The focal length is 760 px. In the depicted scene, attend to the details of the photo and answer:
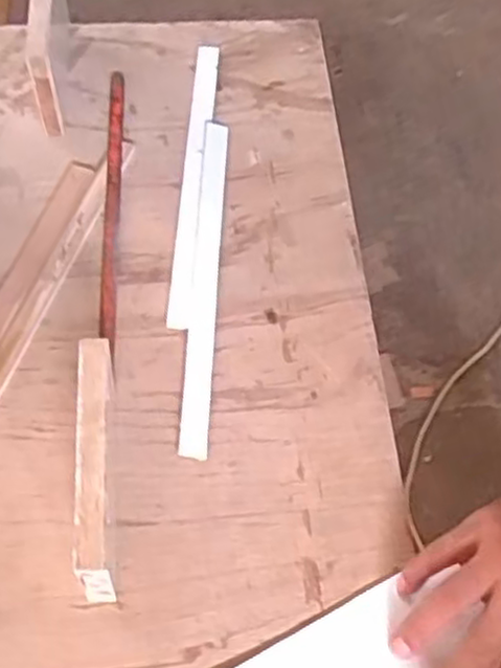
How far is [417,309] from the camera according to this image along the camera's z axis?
4.765 feet

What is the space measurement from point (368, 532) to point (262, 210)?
0.276 m

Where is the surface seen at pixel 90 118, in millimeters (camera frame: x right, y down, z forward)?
(-143, -190, 683)

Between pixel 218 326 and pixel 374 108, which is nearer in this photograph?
pixel 218 326

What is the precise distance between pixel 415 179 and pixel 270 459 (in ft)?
3.902

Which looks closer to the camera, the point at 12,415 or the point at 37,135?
the point at 12,415

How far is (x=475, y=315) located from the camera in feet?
4.781

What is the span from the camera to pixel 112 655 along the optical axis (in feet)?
1.510

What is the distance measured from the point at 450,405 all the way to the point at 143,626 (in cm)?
99.2

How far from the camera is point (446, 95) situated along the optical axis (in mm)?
1700

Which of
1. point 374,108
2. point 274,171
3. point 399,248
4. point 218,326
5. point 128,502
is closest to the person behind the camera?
point 128,502

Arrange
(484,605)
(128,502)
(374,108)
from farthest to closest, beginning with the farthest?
(374,108)
(128,502)
(484,605)

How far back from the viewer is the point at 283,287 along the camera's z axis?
0.603 metres

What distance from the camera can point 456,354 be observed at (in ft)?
4.661

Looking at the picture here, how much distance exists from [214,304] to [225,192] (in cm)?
11.2

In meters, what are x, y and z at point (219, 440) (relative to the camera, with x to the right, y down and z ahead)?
(-0.023, 0.076, 0.537)

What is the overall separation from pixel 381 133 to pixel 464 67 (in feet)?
0.895

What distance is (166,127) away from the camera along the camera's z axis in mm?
682

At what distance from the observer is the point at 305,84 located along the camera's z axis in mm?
713

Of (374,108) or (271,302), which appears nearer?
(271,302)

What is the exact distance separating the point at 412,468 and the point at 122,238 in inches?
33.09

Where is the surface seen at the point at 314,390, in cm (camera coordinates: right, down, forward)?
(4.6, 4.2, 56.2)

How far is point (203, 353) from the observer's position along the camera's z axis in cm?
57.1
